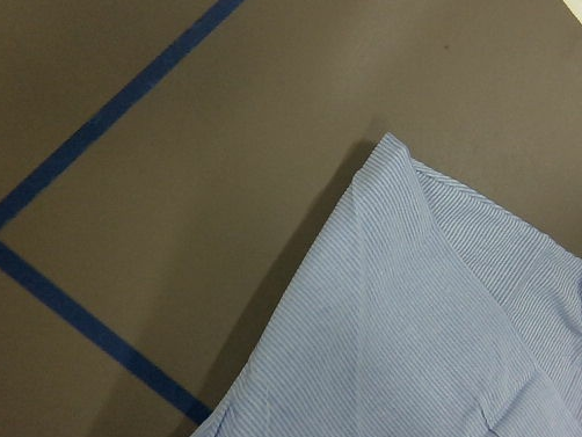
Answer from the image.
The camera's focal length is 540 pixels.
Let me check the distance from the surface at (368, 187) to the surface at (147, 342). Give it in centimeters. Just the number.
16
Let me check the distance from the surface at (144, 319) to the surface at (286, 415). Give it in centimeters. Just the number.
9
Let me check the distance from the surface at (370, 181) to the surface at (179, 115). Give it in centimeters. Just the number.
12
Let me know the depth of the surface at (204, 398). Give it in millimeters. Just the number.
297
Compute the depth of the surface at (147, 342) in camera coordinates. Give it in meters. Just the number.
0.29
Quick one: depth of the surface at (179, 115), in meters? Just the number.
0.31
